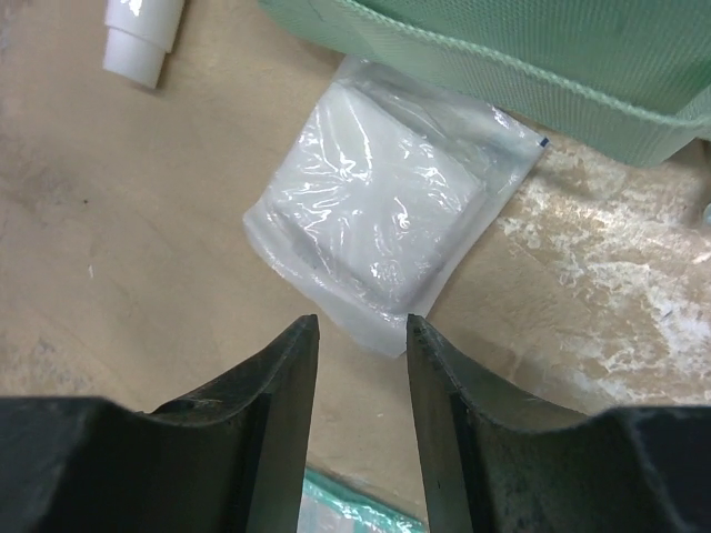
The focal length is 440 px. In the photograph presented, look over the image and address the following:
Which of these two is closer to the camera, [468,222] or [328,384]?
[468,222]

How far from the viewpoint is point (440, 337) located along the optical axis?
4.75 inches

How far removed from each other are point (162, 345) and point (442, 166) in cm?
18.0

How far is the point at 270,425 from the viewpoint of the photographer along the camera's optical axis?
0.08 meters

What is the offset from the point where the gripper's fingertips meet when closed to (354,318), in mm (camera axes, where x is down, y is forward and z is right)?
(2, 47, -3)

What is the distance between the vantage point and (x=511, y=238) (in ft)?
0.56

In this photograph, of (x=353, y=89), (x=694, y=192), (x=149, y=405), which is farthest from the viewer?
(x=149, y=405)

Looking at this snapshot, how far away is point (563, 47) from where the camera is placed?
0.10 m

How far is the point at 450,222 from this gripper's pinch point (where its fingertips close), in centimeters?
5.2

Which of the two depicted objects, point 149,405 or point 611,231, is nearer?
point 611,231

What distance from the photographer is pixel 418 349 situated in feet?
0.39

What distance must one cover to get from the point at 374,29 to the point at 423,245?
7.8 cm

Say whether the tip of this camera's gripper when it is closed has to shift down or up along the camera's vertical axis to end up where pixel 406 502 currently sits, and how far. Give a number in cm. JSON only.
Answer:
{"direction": "down", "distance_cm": 8.2}

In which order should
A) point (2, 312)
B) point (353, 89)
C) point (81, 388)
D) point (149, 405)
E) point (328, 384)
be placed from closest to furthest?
1. point (353, 89)
2. point (328, 384)
3. point (149, 405)
4. point (81, 388)
5. point (2, 312)

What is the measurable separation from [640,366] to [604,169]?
0.238 feet

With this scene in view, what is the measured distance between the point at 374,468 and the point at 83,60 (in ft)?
0.93

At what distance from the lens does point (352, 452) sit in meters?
0.20

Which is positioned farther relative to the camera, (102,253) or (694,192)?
(102,253)

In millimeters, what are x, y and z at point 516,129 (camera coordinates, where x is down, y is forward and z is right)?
(-54, 164, 57)

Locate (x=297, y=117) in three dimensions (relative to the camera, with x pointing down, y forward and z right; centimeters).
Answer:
(-7.3, 20.4, -3.2)

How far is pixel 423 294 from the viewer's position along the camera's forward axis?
18.0 cm

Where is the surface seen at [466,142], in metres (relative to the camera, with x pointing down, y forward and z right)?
(-0.049, 0.162, 0.038)

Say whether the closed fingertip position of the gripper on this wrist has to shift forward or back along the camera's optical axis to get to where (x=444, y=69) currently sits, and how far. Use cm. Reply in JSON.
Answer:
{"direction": "back", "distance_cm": 3.0}

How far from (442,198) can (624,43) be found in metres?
0.08

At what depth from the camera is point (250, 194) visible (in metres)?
0.22

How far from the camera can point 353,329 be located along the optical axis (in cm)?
19.7

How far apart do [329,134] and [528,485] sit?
0.16 metres
